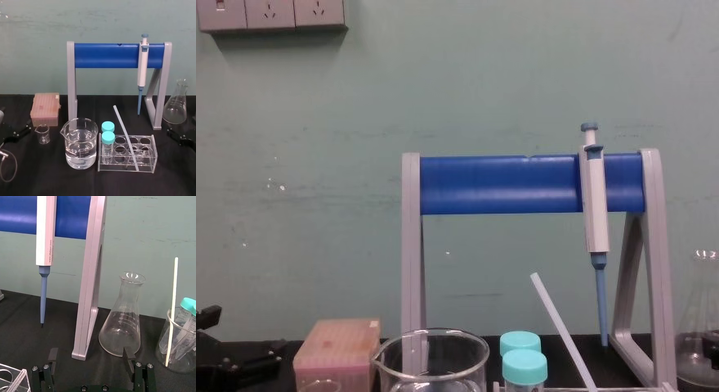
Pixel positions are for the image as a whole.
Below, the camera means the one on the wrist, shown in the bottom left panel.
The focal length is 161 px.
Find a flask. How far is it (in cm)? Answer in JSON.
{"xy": [122, 319], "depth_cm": 27.6}
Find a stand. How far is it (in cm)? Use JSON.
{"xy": [90, 277], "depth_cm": 25.2}
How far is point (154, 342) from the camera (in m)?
0.346
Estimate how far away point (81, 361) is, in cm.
29.3
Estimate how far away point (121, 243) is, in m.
0.606
